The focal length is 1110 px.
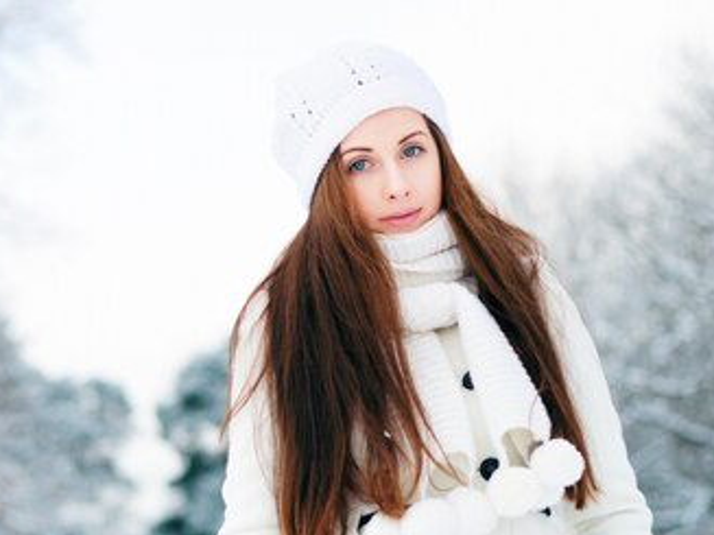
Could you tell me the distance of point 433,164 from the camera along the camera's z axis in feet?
7.93

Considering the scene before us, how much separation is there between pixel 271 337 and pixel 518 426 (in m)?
0.55

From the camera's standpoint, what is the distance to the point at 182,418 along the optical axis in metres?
33.5

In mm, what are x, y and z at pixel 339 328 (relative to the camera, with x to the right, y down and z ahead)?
(-35, 122, 2215)

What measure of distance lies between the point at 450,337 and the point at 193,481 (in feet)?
103

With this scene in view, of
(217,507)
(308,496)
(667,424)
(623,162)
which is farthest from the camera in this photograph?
(217,507)

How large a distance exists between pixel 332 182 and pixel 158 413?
3258cm

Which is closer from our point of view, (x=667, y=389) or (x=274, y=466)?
(x=274, y=466)

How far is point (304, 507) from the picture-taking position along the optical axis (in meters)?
2.06

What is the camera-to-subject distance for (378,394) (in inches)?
83.4

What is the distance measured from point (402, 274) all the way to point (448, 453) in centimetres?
42

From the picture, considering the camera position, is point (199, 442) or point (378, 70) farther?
point (199, 442)

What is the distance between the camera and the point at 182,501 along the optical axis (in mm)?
32972

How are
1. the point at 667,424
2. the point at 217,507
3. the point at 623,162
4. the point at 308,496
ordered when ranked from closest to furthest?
the point at 308,496
the point at 667,424
the point at 623,162
the point at 217,507

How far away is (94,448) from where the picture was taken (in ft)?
125

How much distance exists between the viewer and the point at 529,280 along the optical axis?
2368 millimetres

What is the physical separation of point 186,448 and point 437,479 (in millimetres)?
31755

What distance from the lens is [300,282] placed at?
2.32 m

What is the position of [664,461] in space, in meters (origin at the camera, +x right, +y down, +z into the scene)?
(5.02, 3.17, 18.00)

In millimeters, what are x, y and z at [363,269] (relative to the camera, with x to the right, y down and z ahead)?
(13, 5, 2247)

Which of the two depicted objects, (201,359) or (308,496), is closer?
(308,496)

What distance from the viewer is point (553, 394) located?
2.24 metres

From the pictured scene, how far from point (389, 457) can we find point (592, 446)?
45 centimetres
